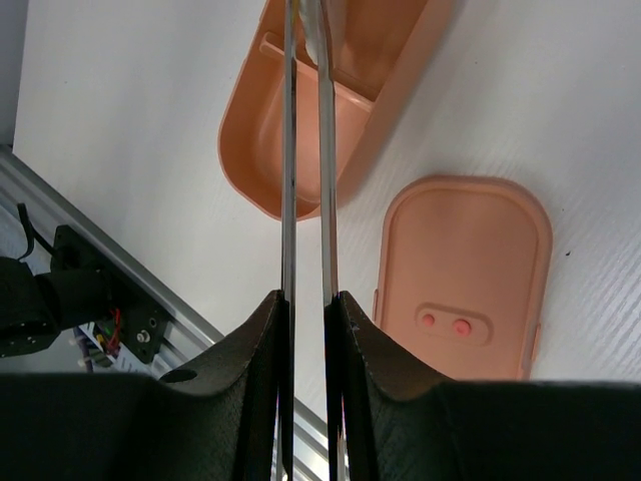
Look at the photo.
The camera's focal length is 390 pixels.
Please verify whether the lens is less than 5 cm from the point at column 267, row 460. True or false?

False.

From this vantage point, how far off is the point at column 161, row 211? Round it.

39 cm.

How much greater is the camera distance to the point at column 28, row 271 than to the point at column 500, row 150? Round it.

14 cm.

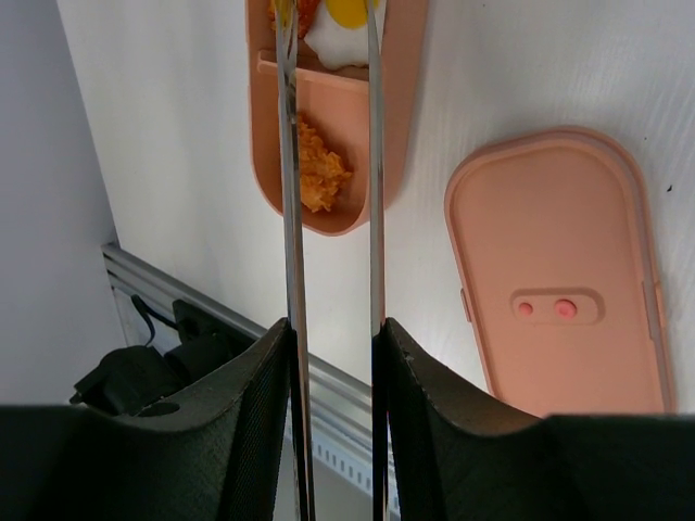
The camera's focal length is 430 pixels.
Please verify whether the lens is less than 20 cm from the point at column 555, row 397. True or false?

False.

From this vantage point, how far off is the point at column 655, row 167? Round it.

19 cm.

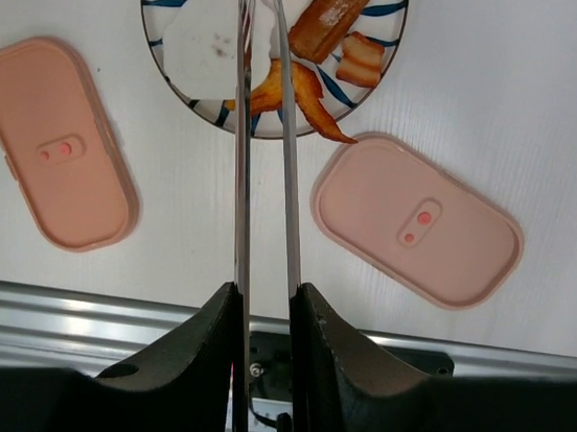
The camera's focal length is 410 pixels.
Please verify whether the lens is less than 30 cm from the point at column 458, row 346. True or false?

False.

From this vantage point, how far off is the point at column 220, row 259? Round it.

38 cm.

